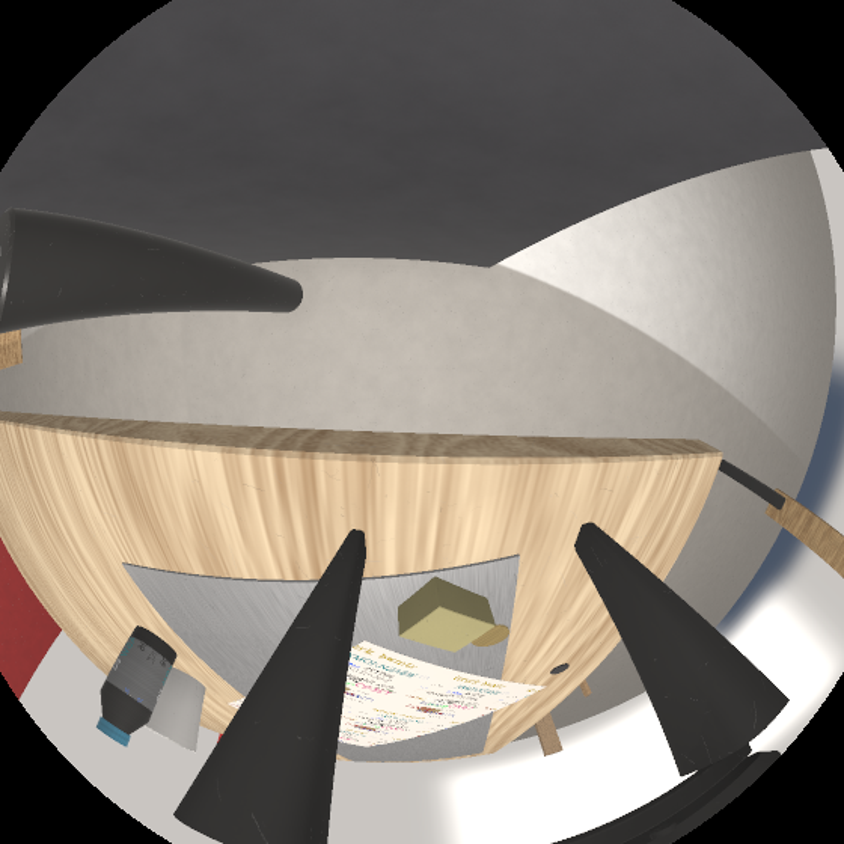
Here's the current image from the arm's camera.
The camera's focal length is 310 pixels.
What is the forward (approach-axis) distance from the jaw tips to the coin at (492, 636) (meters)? approximately 0.01 meters
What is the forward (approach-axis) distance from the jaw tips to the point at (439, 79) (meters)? approximately 0.07 meters
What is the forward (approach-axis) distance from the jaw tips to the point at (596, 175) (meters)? approximately 0.15 meters
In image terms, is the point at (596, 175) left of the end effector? no
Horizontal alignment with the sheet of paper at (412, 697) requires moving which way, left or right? left
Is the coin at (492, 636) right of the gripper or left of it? right
